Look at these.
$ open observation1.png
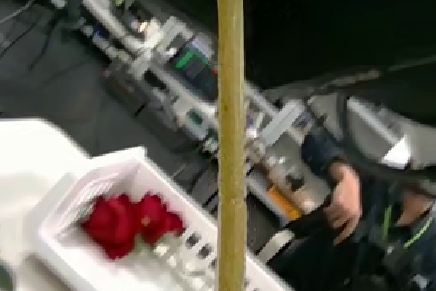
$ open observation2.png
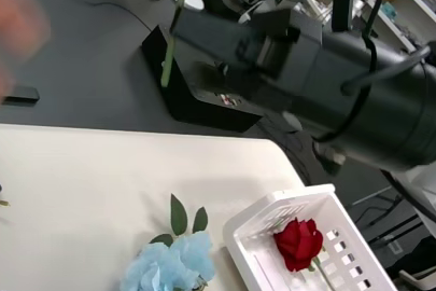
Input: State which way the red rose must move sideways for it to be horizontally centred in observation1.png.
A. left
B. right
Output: B.
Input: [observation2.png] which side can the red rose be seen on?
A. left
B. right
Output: B.
